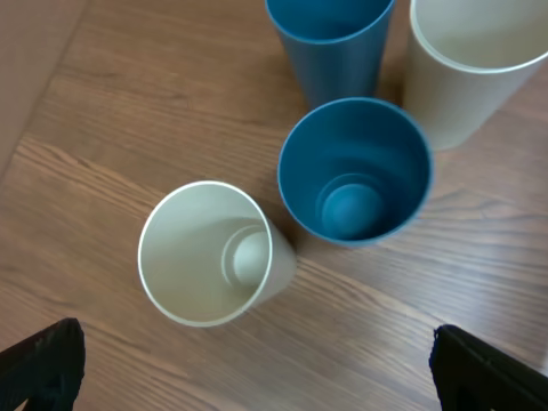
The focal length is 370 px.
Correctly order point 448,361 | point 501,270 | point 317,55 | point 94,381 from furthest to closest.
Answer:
1. point 94,381
2. point 501,270
3. point 317,55
4. point 448,361

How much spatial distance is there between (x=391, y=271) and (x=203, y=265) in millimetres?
180

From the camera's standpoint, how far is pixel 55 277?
1.453 feet

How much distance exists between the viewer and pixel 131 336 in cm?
40.7

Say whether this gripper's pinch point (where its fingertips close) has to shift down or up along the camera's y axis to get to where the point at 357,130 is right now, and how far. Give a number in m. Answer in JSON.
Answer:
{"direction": "up", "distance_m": 0.088}

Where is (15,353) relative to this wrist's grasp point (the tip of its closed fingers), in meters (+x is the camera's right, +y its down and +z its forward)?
(-0.047, -0.005, -0.025)

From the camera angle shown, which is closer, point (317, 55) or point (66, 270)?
point (317, 55)

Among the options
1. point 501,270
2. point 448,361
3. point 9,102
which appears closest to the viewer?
point 448,361

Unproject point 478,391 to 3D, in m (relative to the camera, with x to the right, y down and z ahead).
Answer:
(0.043, 0.039, 0.078)

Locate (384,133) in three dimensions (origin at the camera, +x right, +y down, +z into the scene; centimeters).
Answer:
(7.6, -5.0, 26.0)

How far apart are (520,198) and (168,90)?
40.2 cm

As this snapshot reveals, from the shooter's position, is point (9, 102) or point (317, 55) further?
point (9, 102)

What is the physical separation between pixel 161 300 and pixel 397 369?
23.4cm

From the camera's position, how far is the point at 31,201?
0.474m

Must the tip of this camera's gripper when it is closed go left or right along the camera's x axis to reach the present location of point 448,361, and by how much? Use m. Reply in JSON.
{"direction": "right", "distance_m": 0.046}

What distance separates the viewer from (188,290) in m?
0.280

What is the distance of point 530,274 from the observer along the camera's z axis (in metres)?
0.337

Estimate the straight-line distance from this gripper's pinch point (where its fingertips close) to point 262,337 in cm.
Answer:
29.9

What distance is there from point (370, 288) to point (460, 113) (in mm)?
178

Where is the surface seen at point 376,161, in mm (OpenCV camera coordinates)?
(86, -37, 318)

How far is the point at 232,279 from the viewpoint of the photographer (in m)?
0.388

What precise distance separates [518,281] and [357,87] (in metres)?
0.226

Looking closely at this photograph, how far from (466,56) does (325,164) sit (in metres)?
0.156

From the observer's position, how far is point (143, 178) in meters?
0.444

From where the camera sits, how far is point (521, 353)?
1.071 feet

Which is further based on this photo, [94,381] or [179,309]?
[94,381]

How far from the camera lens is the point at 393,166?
300mm
